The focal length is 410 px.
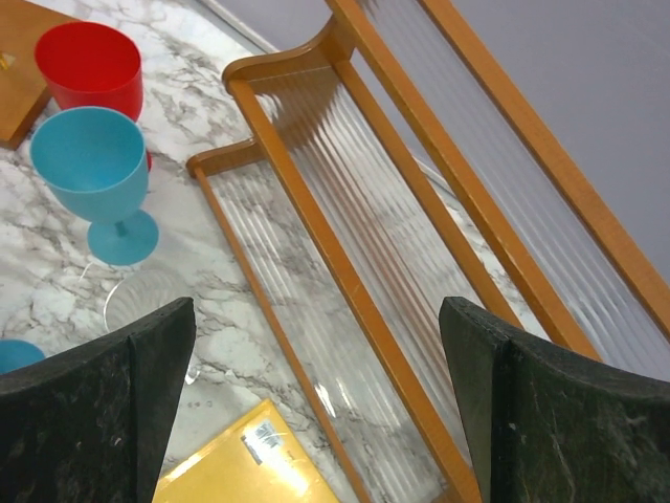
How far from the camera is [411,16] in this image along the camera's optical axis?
1.095 ft

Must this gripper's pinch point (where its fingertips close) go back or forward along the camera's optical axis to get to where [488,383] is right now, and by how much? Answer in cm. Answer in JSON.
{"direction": "back", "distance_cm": 4.5}

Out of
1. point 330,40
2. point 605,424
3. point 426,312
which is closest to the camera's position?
point 605,424

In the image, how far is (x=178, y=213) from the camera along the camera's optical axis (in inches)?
19.86

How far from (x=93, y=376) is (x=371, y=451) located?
1.409 feet

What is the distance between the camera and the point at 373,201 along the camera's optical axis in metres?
0.563

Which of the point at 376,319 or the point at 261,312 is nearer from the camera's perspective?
the point at 376,319

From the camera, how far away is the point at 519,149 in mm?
296

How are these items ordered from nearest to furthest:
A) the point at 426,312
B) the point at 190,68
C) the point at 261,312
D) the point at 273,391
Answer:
the point at 273,391 → the point at 261,312 → the point at 426,312 → the point at 190,68

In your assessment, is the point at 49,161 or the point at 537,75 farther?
the point at 537,75

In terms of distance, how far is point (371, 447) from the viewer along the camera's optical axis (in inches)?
18.03

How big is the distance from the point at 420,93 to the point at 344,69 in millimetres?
208

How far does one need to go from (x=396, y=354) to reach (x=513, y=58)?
37.7 centimetres

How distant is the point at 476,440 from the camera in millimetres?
115

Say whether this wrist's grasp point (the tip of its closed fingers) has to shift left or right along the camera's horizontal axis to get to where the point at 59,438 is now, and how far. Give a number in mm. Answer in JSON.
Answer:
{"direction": "left", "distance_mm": 43}

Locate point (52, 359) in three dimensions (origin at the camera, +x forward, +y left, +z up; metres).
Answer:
(0.091, 0.063, -0.024)

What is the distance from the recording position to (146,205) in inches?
19.55

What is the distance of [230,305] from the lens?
0.478 m

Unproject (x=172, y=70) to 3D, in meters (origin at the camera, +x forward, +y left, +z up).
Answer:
(0.587, 0.237, 0.262)

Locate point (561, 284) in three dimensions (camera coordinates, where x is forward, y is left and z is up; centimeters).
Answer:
(25.8, -14.2, -2.0)

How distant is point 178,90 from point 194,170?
0.154 metres

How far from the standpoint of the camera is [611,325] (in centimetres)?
27.2

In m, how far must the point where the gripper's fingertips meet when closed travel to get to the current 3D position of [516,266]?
0.147

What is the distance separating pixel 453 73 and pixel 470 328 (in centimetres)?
25.8

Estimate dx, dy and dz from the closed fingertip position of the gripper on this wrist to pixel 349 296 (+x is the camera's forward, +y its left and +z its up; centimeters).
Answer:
(20.5, -1.7, -1.8)

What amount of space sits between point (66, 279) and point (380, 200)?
385 millimetres

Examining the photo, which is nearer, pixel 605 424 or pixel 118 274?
pixel 605 424
